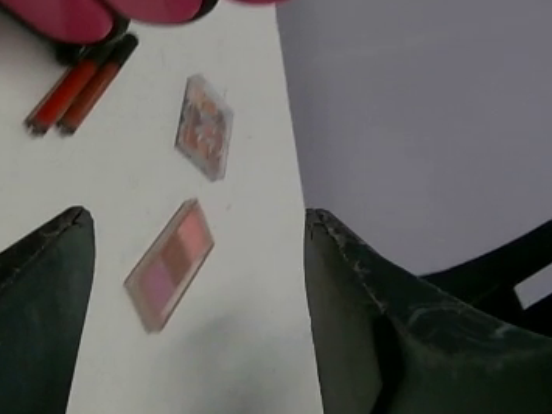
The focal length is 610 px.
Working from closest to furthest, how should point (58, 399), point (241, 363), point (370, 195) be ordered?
point (58, 399) → point (241, 363) → point (370, 195)

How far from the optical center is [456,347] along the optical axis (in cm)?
6.9

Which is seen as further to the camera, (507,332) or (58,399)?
(58,399)

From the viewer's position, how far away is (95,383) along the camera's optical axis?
1.231 feet

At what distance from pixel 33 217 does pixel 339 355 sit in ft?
0.905

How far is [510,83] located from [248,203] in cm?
33.1

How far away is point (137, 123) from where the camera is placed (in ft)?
1.442

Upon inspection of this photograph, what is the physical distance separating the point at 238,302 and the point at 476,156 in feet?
1.113

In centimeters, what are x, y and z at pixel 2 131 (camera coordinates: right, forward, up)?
(-15.0, 32.0, 4.1)

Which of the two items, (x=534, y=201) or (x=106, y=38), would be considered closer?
(x=106, y=38)

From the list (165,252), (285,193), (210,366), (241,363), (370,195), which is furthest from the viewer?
(370,195)

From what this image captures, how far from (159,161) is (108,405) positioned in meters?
0.178

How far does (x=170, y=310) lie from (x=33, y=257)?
0.358m

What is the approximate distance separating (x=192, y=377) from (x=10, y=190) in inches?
8.80

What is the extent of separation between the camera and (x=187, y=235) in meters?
0.483

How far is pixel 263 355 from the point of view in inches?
23.58

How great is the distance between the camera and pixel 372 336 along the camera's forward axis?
8.2cm

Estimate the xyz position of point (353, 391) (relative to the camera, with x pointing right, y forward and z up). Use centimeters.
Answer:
(1.1, 9.6, -2.8)

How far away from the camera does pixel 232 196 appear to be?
56.9 cm

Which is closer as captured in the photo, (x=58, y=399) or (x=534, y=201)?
(x=58, y=399)

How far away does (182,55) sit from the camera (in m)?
0.507

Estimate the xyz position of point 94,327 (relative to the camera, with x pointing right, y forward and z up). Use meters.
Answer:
(-0.114, 0.379, -0.075)

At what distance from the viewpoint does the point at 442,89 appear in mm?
722
